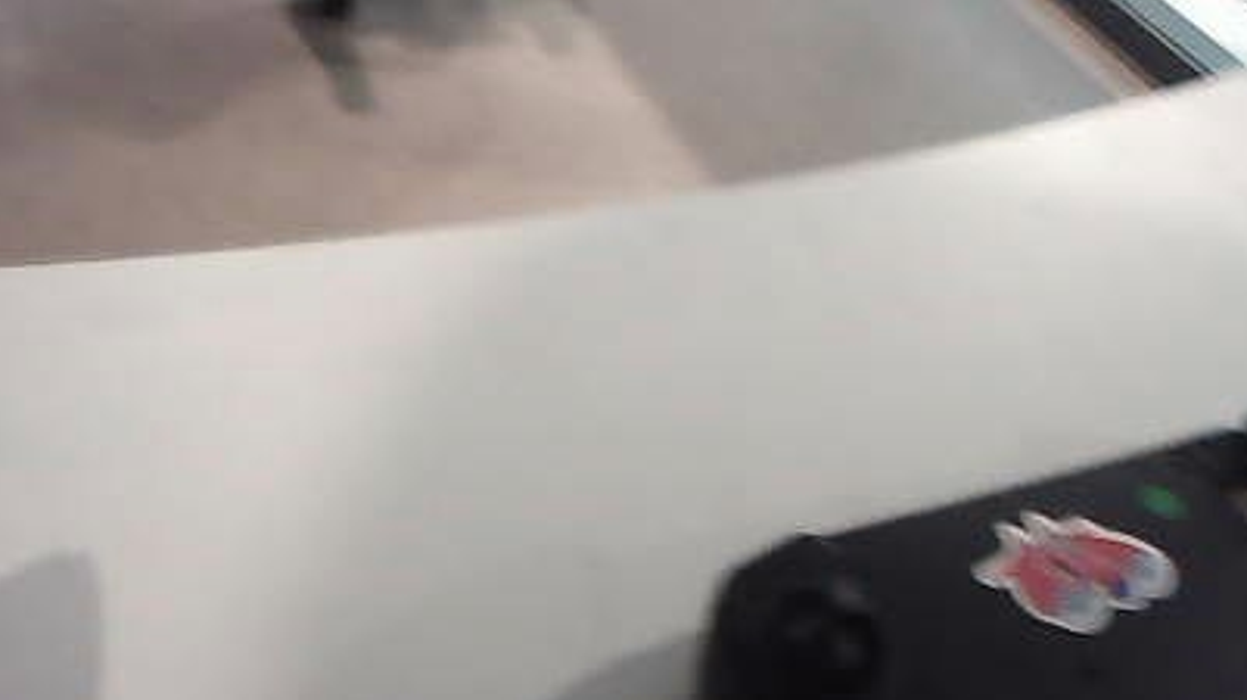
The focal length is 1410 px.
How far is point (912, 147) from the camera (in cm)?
175.5
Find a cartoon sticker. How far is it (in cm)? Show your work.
Position in the image: (1074, 574)
Endpoints: (999, 545), (1151, 602)
Apparent size = sqrt((1151 - 999)^2 + (602 - 545)^2) = 162 px
Actual size ≈ 3.9 cm
Distance from the camera = focal length * actual size / apparent size = 1410 * 3.9 / 162 = 33.9 cm
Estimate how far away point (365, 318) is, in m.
0.418
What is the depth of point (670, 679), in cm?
34.7
